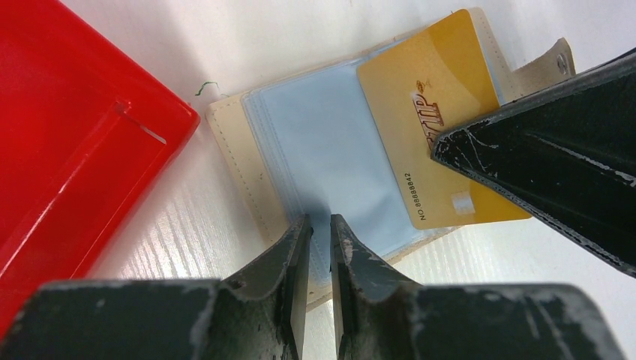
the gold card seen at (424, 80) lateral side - Right
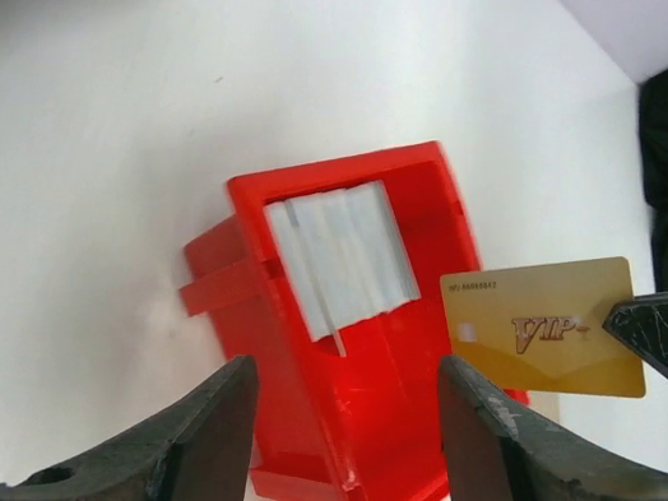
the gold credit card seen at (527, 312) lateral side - Right
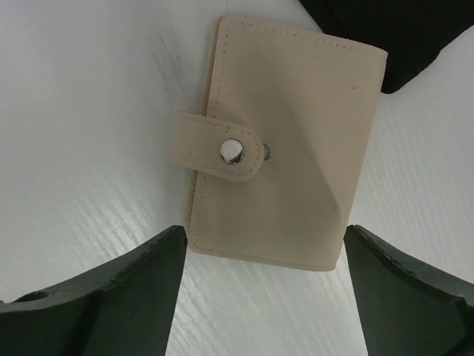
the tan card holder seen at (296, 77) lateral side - Right
